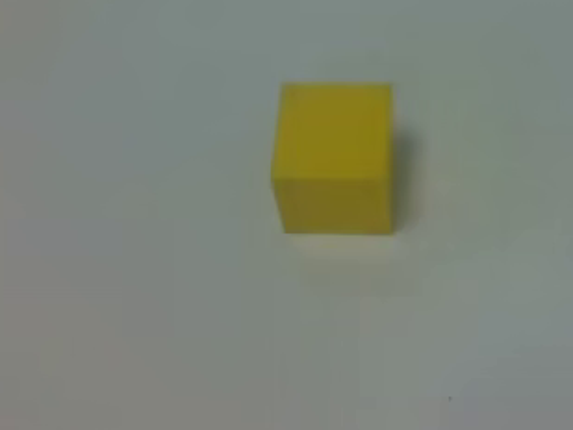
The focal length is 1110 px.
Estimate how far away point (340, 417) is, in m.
0.36
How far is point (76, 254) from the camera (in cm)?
41.0
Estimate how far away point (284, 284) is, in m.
0.39
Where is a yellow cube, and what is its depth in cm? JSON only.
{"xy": [332, 149], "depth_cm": 38.5}
